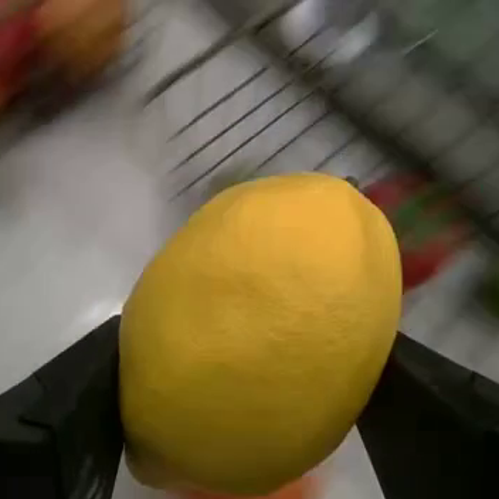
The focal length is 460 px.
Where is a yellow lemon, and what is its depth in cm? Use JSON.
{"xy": [260, 333], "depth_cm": 7.7}
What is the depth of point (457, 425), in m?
0.064
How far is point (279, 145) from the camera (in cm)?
35.6
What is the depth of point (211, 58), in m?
0.379
